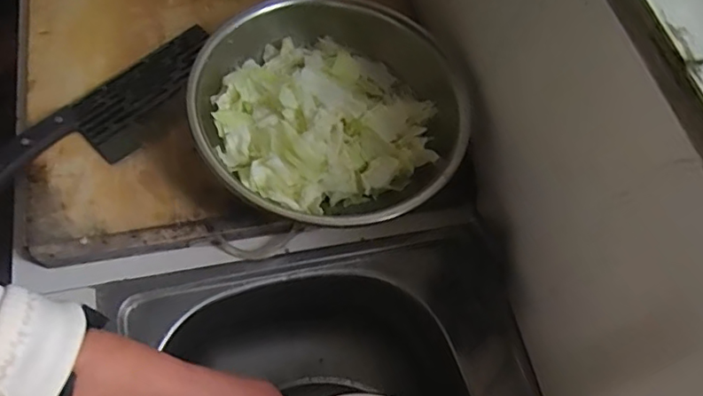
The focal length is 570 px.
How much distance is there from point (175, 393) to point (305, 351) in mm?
337

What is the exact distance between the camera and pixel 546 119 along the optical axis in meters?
0.64

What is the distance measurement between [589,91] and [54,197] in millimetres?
573

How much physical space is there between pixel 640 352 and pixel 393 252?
0.28 m

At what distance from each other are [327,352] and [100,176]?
1.140 ft

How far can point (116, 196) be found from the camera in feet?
1.95

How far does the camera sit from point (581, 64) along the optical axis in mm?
618

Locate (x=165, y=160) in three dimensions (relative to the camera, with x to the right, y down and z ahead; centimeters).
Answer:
(-20.7, -4.2, 62.2)

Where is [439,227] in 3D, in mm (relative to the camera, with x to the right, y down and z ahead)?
(101, 34, 667)

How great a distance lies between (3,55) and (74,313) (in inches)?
60.69

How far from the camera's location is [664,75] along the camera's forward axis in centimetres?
38.2

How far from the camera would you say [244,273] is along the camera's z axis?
61.4 centimetres

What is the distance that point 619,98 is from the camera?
583 mm

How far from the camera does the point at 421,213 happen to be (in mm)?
667

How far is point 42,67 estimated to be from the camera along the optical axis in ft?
2.18

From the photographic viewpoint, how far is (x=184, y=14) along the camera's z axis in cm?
73.4

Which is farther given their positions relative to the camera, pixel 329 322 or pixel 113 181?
pixel 329 322

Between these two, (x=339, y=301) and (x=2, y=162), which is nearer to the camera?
(x=2, y=162)

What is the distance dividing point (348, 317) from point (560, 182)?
299mm

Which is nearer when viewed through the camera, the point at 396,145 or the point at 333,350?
the point at 396,145

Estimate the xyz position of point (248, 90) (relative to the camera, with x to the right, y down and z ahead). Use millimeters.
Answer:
(-112, -117, 612)
